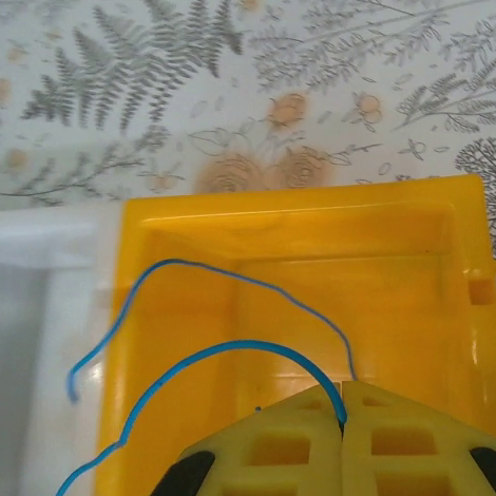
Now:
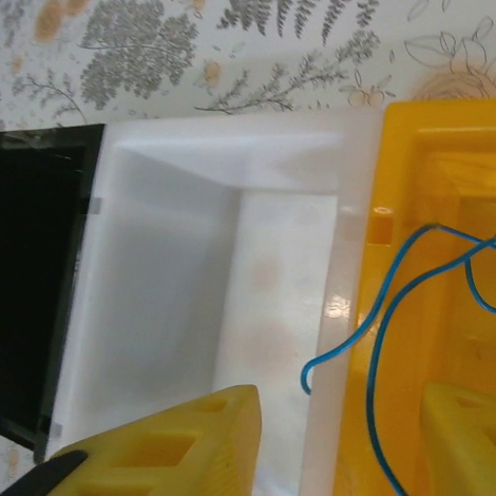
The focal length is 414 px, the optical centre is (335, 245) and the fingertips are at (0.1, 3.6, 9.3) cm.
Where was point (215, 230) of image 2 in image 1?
[20, 313]
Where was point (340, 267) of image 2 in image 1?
[97, 330]
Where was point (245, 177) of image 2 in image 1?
[50, 259]
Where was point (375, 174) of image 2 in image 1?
[118, 255]
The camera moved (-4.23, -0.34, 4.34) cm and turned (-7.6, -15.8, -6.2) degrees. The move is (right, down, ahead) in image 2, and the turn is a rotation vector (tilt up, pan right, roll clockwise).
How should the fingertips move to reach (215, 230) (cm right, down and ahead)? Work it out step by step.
In image 1: (20, 313)
Lens distortion: too large to triangulate
Estimated depth ~ 22.1 cm
Right of the camera = (x - centre x) * depth / focal length = (215 - 335) * 22.1 / 414 = -6.4 cm
Down from the camera = (y - centre y) * depth / focal length = (230 - 245) * 22.1 / 414 = -0.8 cm
From the fingertips = (right, down, depth) - fingertips = (-6.4, -0.8, 22.1) - (0.1, 3.6, 9.3) = (-6.5, -4.4, 12.8) cm
Is that point where the fingertips would close? no
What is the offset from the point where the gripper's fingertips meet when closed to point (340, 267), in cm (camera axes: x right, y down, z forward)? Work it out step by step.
In image 1: (97, 330)
Lens distortion: small
With the camera's turn undone = (97, 330) rotated by (7.6, 15.8, 6.2) degrees = (229, 251)
Parallax in x = 229 - 340 = -111 px
Pixels from centre = 229 - 335 = -106 px
Depth = (focal length * move right - pixels from centre * move ahead) / parallax = (414 * (-4.23) - (-106) * 4.34) / (-111) = (-1751.22 - (-460.04)) / (-111) = -1291.18 / (-111) = 11.6 cm
Right of the camera = (x - centre x) * depth / focal length = (340 - 335) * 11.6 / 414 = 0.1 cm
Down from the camera = (y - centre y) * depth / focal length = (267 - 245) * 11.6 / 414 = 0.6 cm
From the fingertips = (right, down, depth) - fingertips = (0.1, 0.6, 11.6) - (0.1, 3.6, 9.3) = (0.0, -3.0, 2.3) cm
Is that point where the fingertips would close? no
